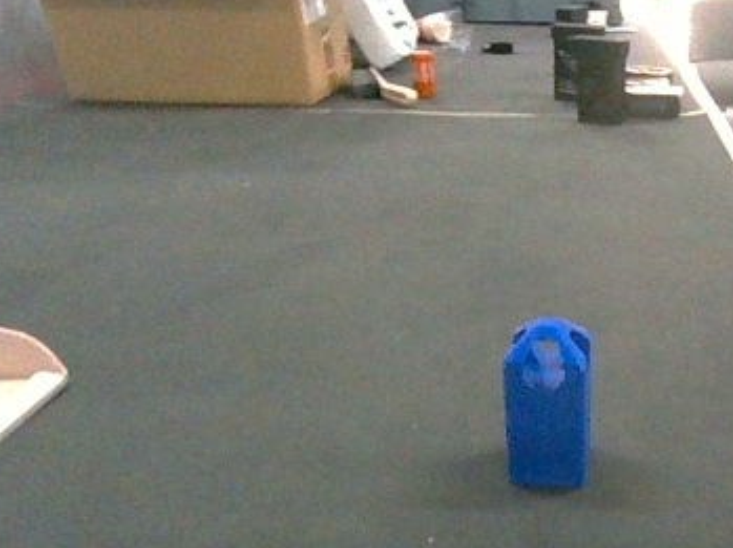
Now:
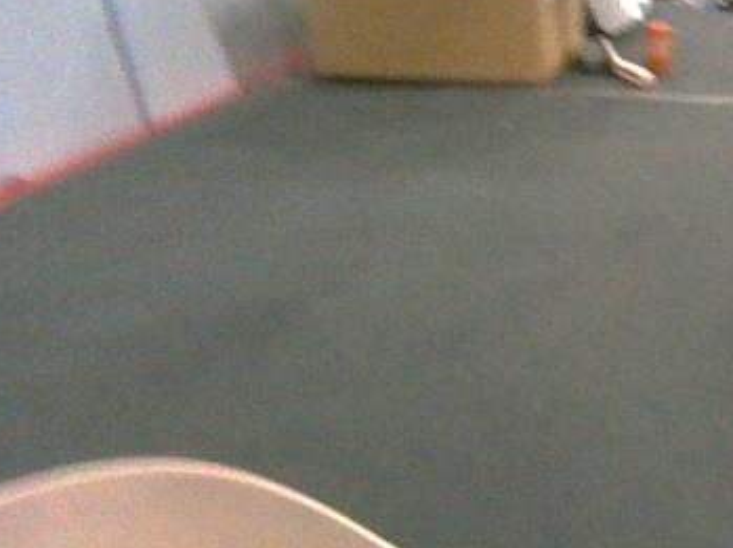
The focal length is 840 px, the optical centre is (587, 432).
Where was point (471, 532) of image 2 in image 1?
[230, 425]
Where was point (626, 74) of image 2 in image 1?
[392, 95]
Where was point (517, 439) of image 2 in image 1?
[278, 358]
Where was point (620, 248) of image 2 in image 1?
[383, 220]
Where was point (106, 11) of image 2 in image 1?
out of view
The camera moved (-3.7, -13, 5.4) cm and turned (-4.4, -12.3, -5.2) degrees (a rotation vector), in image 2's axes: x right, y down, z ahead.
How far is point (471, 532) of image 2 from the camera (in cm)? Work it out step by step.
Same point in image 1: (230, 425)
Lens distortion: small
Without the rotation = (230, 425) rotated by (4.4, 12.3, 5.2) degrees = (431, 340)
Parallax in y = 340 - 532 = -192 px
Pixels from centre = 340 - 432 = -92 px
Depth = (focal length * move down - pixels from centre * move ahead) / parallax = (840 * (-13) - (-92) * 5.4) / (-192) = (-10920 - (-496.8)) / (-192) = -10423.2 / (-192) = 54.3 cm
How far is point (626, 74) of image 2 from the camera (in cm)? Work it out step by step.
Same point in image 1: (392, 95)
Lens distortion: small
Without the rotation = (392, 95) rotated by (4.4, 12.3, 5.2) degrees = (606, 18)
Parallax in y = 18 - 74 = -56 px
Pixels from centre = 18 - 432 = -414 px
Depth = (focal length * move down - pixels from centre * move ahead) / parallax = (840 * (-13) - (-414) * 5.4) / (-56) = (-10920 - (-2235.6)) / (-56) = -8684.4 / (-56) = 155.1 cm
